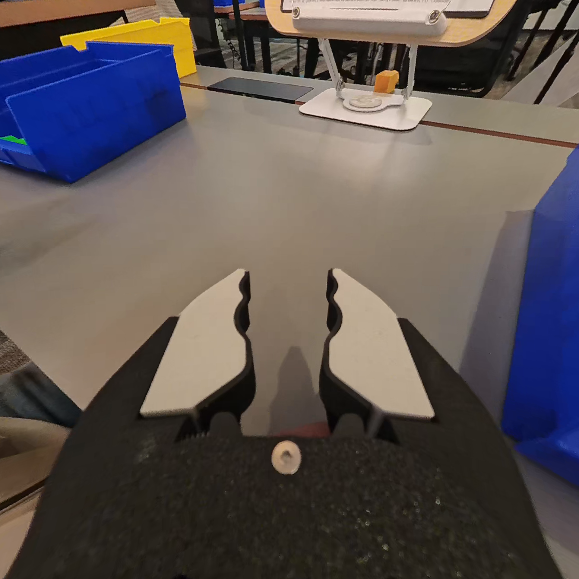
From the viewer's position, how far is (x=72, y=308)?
21.8cm

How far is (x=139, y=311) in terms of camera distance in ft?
0.699

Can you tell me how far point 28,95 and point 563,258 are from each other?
0.529 meters

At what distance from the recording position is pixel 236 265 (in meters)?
0.242

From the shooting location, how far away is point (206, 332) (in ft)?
0.278

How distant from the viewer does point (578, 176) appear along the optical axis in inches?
7.57

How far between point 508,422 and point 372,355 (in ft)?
0.449

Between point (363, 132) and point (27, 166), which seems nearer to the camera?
point (27, 166)

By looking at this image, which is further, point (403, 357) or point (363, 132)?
point (363, 132)

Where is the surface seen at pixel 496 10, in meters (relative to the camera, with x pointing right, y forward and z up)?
(0.239, 0.281, 0.323)

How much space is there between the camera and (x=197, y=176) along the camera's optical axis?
1.146ft

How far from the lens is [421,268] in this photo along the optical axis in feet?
0.754

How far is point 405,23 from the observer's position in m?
0.305

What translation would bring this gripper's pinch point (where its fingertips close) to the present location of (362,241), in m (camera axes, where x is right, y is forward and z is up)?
(0.077, 0.112, 0.041)

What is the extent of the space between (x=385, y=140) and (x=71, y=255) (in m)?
0.460

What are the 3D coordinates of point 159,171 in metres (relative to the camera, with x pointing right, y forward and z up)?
(-0.192, 0.360, 0.175)

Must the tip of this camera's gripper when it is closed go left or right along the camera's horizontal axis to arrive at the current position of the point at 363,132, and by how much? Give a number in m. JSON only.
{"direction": "right", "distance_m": 0.127}

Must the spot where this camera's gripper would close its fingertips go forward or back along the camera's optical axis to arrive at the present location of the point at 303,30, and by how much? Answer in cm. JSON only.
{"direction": "forward", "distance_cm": 22.7}

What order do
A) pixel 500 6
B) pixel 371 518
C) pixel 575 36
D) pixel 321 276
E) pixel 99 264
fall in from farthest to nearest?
pixel 575 36
pixel 500 6
pixel 99 264
pixel 321 276
pixel 371 518

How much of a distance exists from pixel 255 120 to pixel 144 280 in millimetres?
399

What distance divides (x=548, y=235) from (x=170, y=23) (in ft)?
2.845

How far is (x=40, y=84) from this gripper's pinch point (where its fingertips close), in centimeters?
62.0

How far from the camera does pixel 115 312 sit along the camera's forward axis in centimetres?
21.3

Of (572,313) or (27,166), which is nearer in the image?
(572,313)

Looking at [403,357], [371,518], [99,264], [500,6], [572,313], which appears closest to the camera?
[371,518]

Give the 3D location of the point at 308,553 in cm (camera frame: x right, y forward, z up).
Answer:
(0.3, 3.8, -4.1)

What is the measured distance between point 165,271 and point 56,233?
0.532 ft
